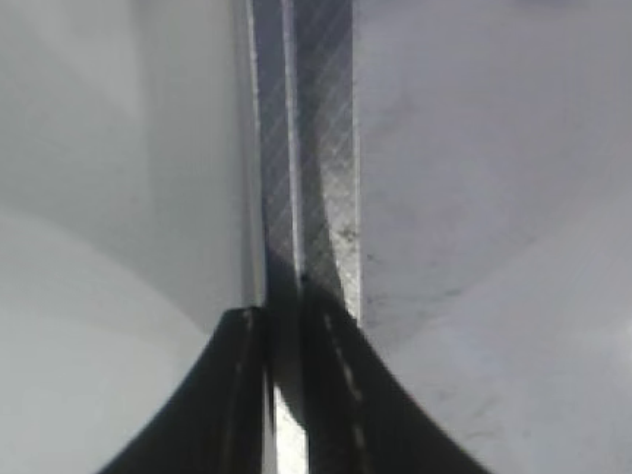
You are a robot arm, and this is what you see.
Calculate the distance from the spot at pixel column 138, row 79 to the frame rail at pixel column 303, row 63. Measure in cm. 2.5 cm
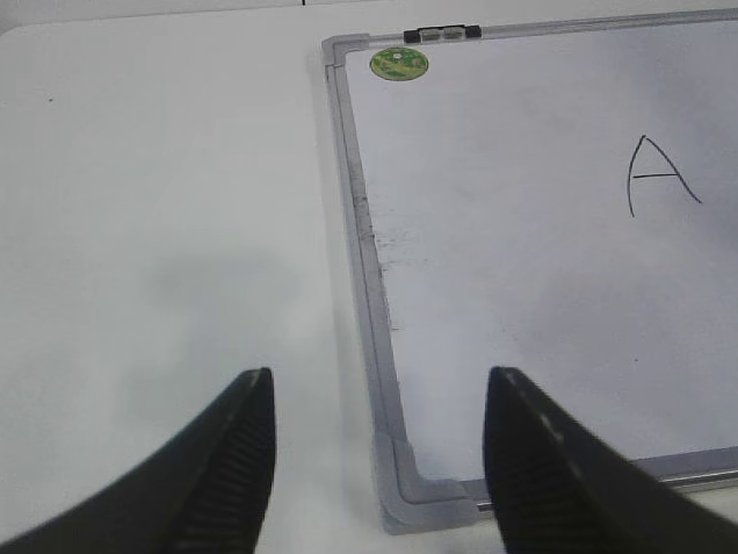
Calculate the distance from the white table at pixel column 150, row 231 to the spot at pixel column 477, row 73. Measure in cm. 31.5 cm
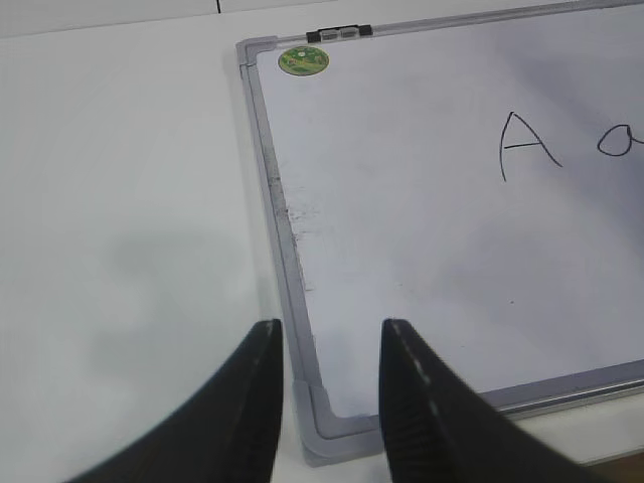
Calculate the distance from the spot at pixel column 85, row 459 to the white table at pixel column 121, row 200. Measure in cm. 20.3 cm
